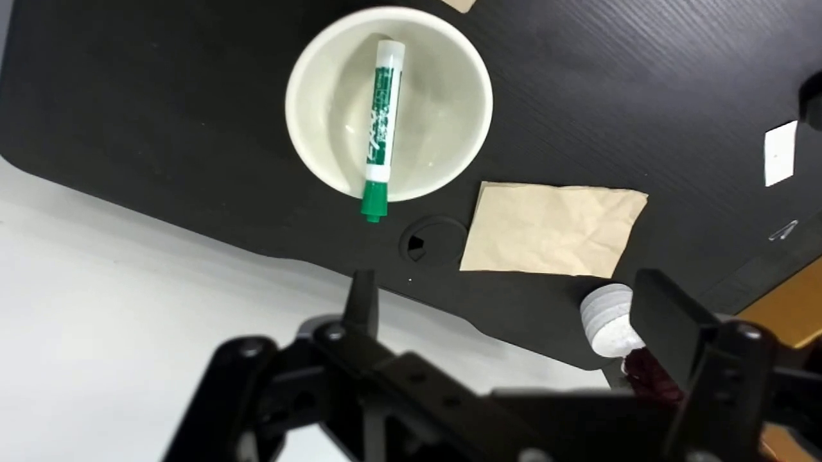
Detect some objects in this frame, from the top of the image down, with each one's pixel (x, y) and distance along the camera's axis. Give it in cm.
1. green marker: [390, 54]; 31.0 cm
2. white bowl: [445, 111]; 34.6 cm
3. black plastic object: [171, 111]; 33.6 cm
4. white paper piece: [779, 142]; 44.8 cm
5. brown paper napkin: [571, 230]; 47.2 cm
6. black plastic object: [433, 240]; 45.6 cm
7. white round container: [605, 312]; 51.4 cm

